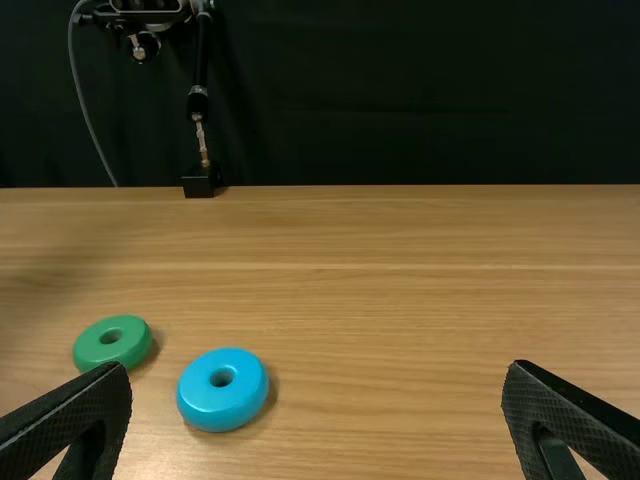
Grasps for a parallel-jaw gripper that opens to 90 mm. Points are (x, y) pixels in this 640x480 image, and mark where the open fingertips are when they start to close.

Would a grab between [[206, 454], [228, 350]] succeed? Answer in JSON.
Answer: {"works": true}

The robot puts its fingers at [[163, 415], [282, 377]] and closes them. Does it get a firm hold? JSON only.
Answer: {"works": true}

